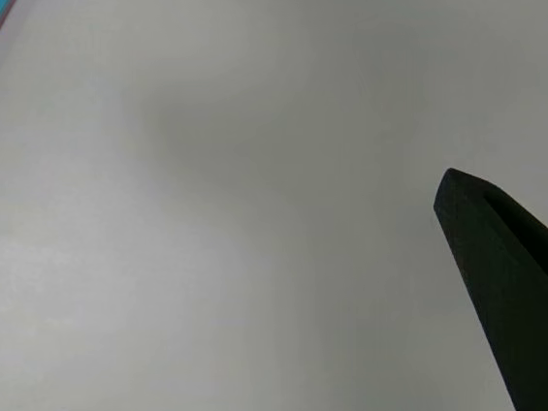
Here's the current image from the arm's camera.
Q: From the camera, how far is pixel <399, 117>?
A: Around 29.3 cm.
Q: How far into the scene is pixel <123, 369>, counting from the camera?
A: Around 28.2 cm.
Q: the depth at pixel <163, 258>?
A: Around 28.1 cm.
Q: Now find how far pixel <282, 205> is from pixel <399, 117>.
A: Around 6.3 cm.
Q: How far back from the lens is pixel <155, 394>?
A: Around 28.6 cm.
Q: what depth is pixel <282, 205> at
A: Around 28.8 cm.
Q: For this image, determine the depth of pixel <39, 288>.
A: Around 27.2 cm.
